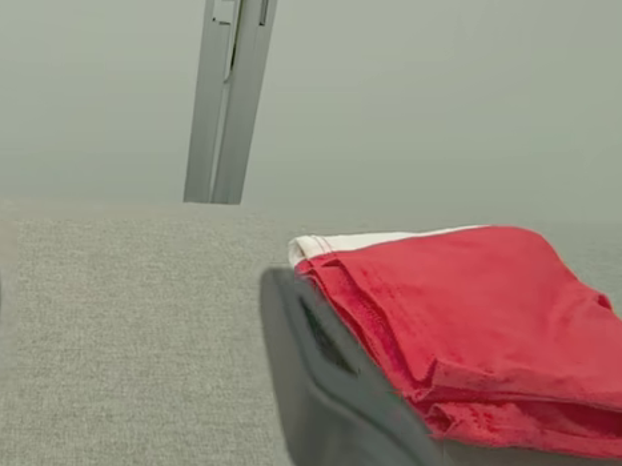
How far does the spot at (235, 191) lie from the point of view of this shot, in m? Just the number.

0.864

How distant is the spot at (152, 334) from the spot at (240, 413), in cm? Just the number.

6.8

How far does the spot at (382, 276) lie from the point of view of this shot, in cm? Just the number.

35.3

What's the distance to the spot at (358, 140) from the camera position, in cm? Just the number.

88.3

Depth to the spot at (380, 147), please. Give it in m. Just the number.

0.895

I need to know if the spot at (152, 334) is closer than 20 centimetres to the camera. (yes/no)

no

